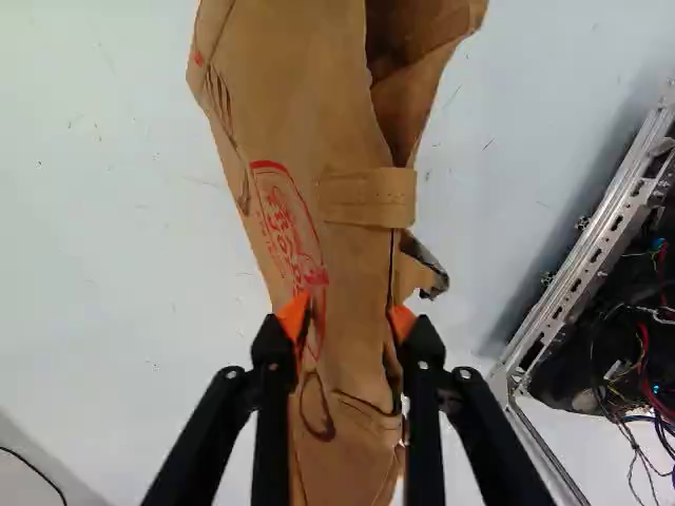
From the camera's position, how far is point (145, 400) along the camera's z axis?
0.493m

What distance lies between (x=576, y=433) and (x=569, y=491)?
480mm

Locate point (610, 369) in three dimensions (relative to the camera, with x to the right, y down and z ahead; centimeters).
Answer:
(38.3, 15.5, 35.5)

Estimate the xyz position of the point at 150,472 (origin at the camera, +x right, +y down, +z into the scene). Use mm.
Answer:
(-468, 498, 580)

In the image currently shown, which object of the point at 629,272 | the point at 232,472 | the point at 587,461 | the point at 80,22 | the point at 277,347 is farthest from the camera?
the point at 587,461

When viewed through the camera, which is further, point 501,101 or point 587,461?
point 587,461

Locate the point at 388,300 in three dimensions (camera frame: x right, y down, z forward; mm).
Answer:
(18, 16, 108)

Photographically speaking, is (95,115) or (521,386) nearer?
(95,115)

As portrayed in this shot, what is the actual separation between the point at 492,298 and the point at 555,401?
183mm

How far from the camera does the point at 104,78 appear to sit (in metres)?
0.296

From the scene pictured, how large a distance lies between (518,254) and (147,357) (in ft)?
2.258

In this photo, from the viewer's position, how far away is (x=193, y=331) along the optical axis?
0.441 meters

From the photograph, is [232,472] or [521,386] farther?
[232,472]

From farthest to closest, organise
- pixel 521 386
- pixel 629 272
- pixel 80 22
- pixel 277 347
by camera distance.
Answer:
1. pixel 521 386
2. pixel 629 272
3. pixel 80 22
4. pixel 277 347

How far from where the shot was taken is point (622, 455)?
2.284ft

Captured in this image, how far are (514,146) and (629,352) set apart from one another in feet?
1.112

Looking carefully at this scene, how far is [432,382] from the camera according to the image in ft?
0.382

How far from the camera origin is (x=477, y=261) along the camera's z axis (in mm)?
432

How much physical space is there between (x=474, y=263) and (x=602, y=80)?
310 mm

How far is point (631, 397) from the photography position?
14.21 inches

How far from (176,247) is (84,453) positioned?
0.594 metres

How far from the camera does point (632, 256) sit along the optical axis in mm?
340

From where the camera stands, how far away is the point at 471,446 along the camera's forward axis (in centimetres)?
10.5
